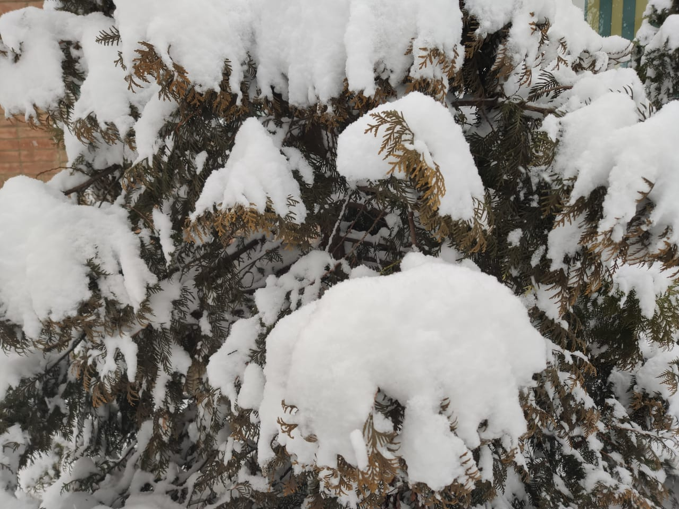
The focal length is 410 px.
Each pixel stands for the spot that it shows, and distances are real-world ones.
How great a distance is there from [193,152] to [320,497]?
144 cm

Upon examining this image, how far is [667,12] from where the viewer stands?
12.9ft

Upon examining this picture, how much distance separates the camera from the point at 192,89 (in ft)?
4.62

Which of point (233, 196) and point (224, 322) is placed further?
point (224, 322)

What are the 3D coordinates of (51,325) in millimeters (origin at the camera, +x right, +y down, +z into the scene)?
(-1058, 260, 1518)

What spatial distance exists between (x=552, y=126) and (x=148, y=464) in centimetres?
268

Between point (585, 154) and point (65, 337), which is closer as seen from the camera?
point (585, 154)

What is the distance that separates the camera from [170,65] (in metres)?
1.28

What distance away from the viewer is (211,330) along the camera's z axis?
6.40ft

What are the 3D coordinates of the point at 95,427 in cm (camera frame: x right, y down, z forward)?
(-150, 107, 255)

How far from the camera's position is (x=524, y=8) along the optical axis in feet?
4.39

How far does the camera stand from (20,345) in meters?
1.63

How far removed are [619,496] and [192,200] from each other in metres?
2.34

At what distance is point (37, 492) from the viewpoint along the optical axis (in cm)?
340

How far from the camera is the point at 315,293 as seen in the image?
160cm

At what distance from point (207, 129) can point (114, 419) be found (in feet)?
6.56

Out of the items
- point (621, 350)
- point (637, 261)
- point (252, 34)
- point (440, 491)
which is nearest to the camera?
point (440, 491)

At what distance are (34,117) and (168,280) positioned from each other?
0.90 metres

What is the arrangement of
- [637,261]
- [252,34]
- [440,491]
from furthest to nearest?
1. [252,34]
2. [637,261]
3. [440,491]

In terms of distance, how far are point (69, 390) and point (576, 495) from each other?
2579 mm

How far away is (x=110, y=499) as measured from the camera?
7.91 feet

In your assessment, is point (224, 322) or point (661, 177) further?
point (224, 322)

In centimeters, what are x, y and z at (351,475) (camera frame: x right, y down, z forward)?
(3, 49, 91)
